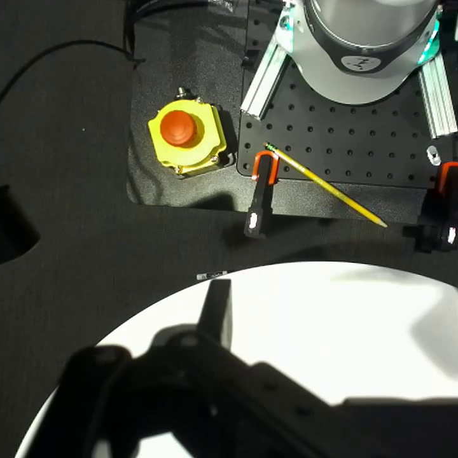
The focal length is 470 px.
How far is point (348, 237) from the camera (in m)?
1.28
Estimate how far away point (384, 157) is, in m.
0.58
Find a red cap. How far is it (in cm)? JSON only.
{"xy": [177, 128], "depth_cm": 54.6}
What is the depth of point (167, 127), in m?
0.55
